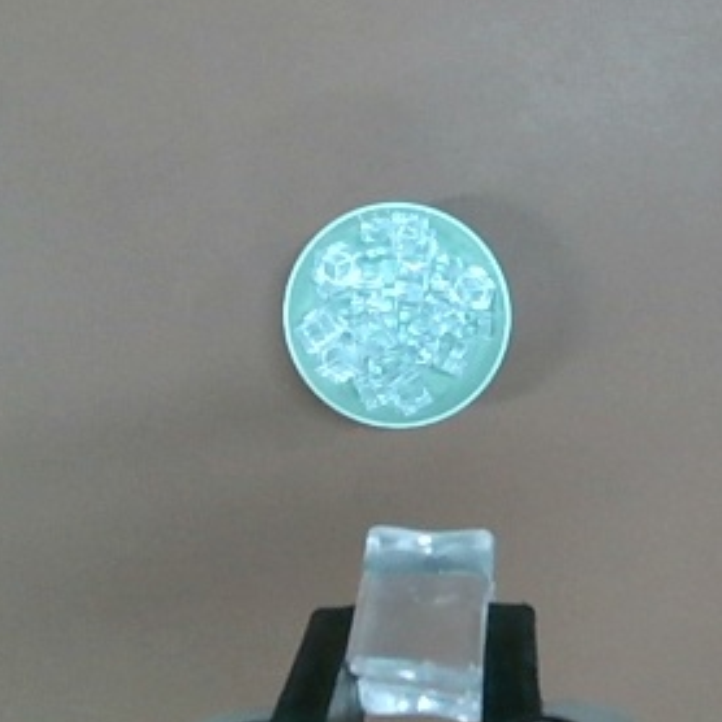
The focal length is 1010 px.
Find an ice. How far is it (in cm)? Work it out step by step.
Position in the image: (424, 583)
Opposite edges: (357, 615), (483, 627)
Size in the image = √((483 − 357)² + (627 − 615)²) = 127 px
Real size ≈ 1.9 cm
Depth = focal length × real size / size in the image = 1010 × 1.9 / 127 = 15.1 cm
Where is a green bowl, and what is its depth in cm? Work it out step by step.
Position in the image: (455, 393)
Opposite edges: (284, 315), (510, 315)
Size in the image = 510 − 284 = 226 px
Real size ≈ 13.5 cm
Depth = focal length × real size / size in the image = 1010 × 13.5 / 226 = 60.3 cm
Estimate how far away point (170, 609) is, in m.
0.667
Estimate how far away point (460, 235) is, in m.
0.603
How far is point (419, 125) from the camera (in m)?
0.634
